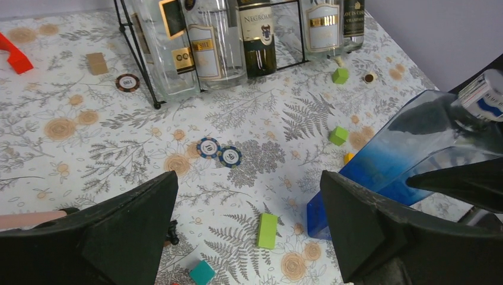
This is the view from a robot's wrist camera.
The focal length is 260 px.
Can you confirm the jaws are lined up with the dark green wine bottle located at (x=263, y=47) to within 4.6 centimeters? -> no
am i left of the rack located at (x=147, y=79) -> no
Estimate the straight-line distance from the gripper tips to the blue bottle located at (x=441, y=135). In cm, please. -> From the end effector fingertips to the blue bottle located at (x=441, y=135) it is 16.2 centimeters.
